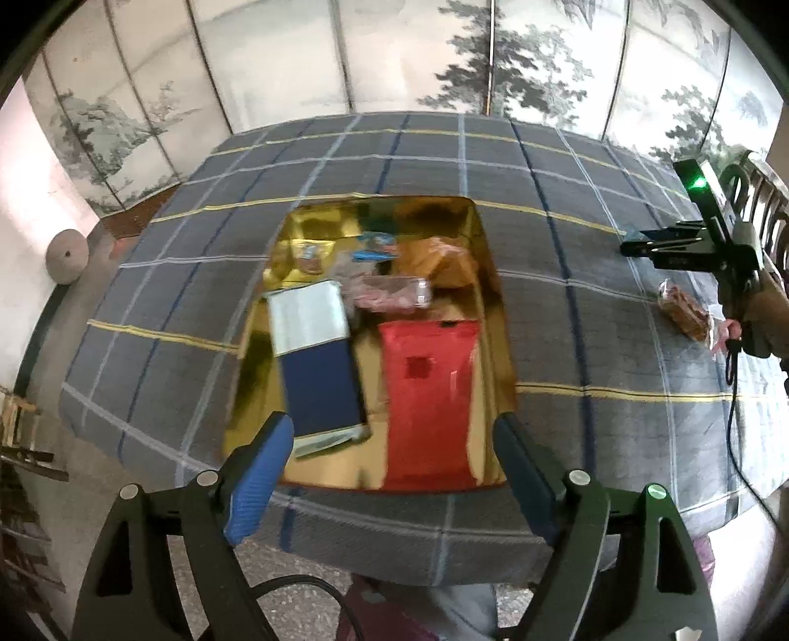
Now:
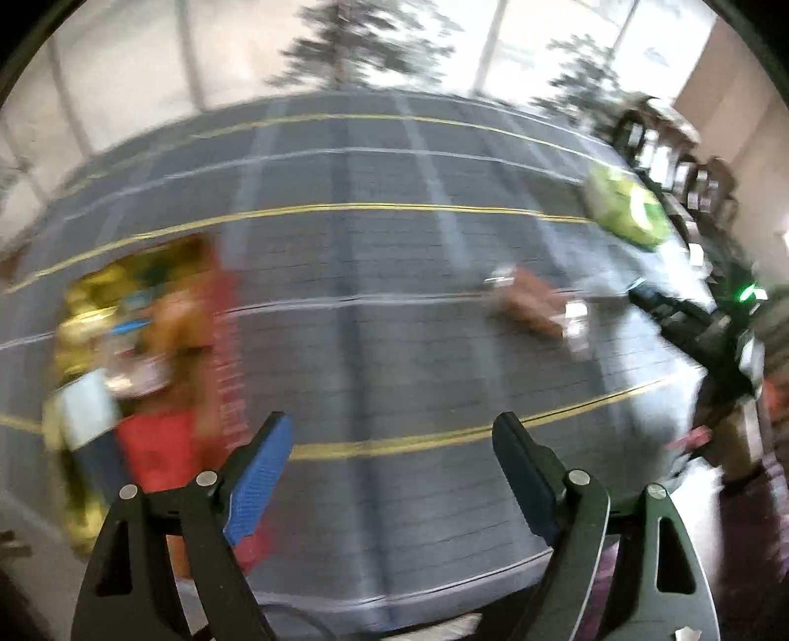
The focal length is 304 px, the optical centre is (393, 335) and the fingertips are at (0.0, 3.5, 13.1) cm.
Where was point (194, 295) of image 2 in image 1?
[450, 243]
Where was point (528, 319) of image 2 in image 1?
[685, 322]
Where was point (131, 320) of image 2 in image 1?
[373, 251]
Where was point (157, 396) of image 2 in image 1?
[414, 315]
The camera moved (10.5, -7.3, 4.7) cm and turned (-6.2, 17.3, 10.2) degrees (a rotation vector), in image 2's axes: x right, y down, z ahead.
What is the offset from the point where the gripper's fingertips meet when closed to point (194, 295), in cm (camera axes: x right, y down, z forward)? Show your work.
In image 1: (450, 243)
Lens distortion: too large to triangulate
Estimated depth ~ 18.5 cm
Right of the camera ~ -14.5 cm
Down from the camera ~ -2.9 cm
From the fingertips = (right, down, depth) - fingertips = (-14.5, -2.9, 18.5) - (0.0, 3.5, 13.1) = (-14.5, -6.4, 5.4) cm
Between the fingers? no
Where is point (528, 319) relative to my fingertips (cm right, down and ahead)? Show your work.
In image 1: (685, 322)
Lens distortion: too large to triangulate
Estimated depth ~ 23.2 cm
Right of the camera ~ 11.1 cm
Down from the camera ~ -1.3 cm
From the fingertips = (right, down, depth) - fingertips = (11.1, -1.3, 23.2) - (0.0, 3.5, 13.1) = (11.1, -4.8, 10.1) cm
Between the fingers? no
